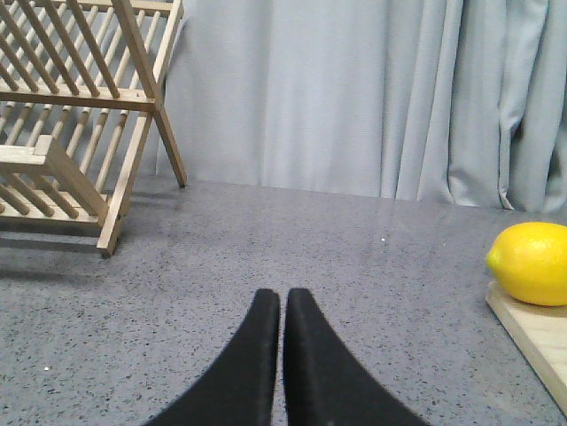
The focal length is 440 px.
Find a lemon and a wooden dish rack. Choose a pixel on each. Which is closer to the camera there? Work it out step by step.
Lemon: pixel (526, 259), depth ≈ 31.9 cm
Wooden dish rack: pixel (119, 57), depth ≈ 62.6 cm
Comparison: 31.9 < 62.6
Answer: lemon
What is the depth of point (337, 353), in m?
0.079
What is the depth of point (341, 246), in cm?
49.4
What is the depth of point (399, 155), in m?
0.703
